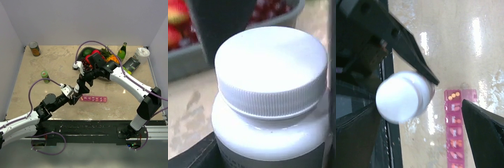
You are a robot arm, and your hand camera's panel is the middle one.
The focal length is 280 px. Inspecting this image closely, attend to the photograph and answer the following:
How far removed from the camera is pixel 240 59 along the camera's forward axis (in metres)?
0.092

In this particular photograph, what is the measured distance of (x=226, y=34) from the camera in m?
0.158

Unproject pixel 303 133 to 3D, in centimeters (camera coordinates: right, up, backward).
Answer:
(1.8, -1.7, -9.2)

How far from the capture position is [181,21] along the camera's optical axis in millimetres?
431

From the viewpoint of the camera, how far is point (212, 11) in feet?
0.487

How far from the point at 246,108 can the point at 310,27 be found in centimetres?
41.7

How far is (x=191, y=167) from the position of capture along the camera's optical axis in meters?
0.097

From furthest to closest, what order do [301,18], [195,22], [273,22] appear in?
[301,18]
[273,22]
[195,22]

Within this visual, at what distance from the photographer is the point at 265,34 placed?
102mm

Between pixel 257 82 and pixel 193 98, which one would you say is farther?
pixel 193 98

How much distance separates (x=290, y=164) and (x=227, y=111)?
0.029m

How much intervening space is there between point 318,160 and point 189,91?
0.325m

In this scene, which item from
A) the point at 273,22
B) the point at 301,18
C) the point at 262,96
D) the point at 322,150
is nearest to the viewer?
the point at 262,96

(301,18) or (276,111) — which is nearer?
(276,111)

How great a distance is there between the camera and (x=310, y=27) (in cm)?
47.5

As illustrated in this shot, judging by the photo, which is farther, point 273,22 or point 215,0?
point 273,22

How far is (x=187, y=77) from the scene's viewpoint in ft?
1.397

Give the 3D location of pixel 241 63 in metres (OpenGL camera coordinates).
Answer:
(-0.003, 0.006, -0.090)

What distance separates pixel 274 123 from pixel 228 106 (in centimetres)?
1.9

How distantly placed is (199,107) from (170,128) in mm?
45

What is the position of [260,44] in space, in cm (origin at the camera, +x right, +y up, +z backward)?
(0.3, 1.4, -9.7)

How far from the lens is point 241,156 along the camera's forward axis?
0.322ft
